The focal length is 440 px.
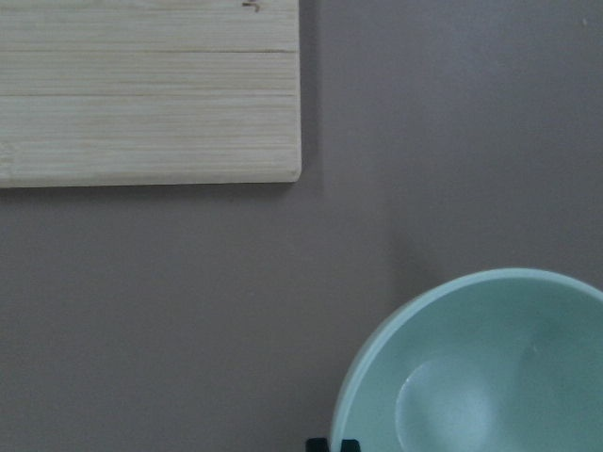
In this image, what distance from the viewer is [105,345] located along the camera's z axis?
8.56 inches

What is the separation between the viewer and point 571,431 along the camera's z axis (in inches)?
7.46

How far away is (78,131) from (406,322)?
6.90 inches

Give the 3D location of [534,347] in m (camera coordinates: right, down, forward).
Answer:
(0.103, 0.053, 0.193)

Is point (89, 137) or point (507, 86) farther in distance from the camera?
point (507, 86)

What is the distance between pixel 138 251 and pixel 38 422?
0.094 meters

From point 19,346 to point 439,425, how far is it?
0.205 m

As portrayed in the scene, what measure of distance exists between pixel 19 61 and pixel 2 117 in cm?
2.8

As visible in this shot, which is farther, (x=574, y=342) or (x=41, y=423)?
(x=41, y=423)

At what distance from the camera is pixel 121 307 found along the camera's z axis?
0.720 ft

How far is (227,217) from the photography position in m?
0.227

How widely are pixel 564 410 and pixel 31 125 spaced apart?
0.276m

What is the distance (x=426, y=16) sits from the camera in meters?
0.246

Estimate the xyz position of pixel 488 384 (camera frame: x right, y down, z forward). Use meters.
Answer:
(0.086, 0.072, 0.201)

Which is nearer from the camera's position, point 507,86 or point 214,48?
point 214,48

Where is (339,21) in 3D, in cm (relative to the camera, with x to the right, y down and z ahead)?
(2.1, -11.4, 24.1)

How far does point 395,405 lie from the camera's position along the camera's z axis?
20.0cm

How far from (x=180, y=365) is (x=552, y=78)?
258mm

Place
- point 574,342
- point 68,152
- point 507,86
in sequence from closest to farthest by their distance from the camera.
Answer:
point 574,342, point 68,152, point 507,86

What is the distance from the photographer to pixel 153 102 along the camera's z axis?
21.3cm

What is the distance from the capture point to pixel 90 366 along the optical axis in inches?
8.50

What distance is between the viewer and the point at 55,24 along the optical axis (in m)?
0.213

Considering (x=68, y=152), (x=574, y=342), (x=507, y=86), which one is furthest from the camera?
(x=507, y=86)
